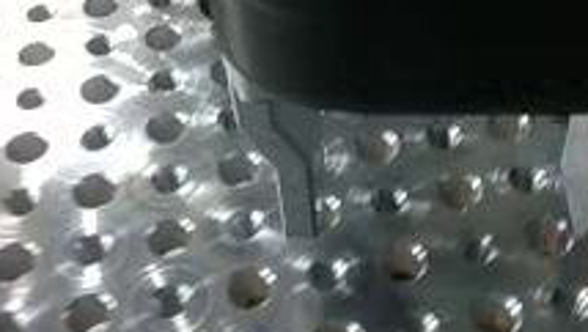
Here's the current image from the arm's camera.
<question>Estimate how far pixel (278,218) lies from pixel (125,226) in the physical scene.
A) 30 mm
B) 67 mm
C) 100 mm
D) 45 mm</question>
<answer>A)</answer>
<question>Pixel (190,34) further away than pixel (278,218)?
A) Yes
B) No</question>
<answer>A)</answer>
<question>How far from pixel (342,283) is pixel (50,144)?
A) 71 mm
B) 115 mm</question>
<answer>A)</answer>
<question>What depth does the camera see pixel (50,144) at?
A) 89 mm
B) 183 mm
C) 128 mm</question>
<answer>B)</answer>
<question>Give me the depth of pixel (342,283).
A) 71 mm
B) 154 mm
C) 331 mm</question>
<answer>B)</answer>
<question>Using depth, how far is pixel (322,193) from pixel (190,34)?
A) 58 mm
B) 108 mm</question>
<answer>A)</answer>
